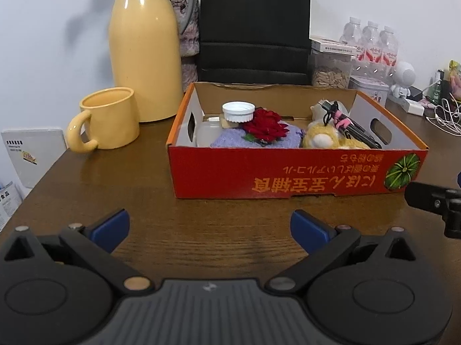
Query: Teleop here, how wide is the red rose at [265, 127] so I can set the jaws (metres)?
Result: 0.046 m.
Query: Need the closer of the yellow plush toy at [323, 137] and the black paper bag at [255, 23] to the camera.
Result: The yellow plush toy.
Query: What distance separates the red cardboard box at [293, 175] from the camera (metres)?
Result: 0.253 m.
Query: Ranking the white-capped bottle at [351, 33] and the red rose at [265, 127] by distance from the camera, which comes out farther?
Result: The white-capped bottle.
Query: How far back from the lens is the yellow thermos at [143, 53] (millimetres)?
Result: 398 mm.
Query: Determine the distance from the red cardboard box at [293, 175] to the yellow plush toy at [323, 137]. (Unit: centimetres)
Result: 7.5 cm.
